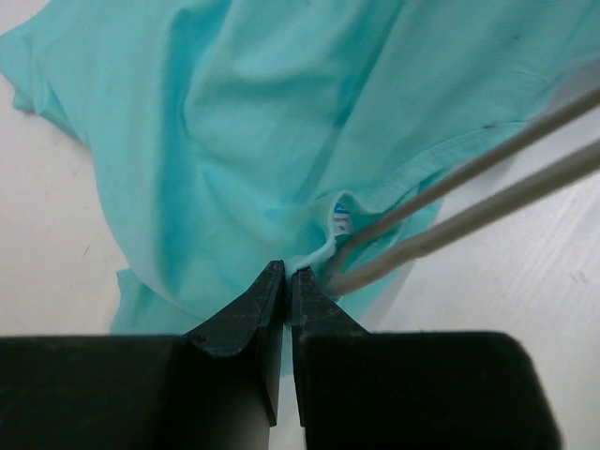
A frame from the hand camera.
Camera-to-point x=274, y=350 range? ~9 cm
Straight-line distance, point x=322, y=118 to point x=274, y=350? ~17 cm
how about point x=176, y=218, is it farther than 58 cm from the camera no
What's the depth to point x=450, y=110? ~19 cm
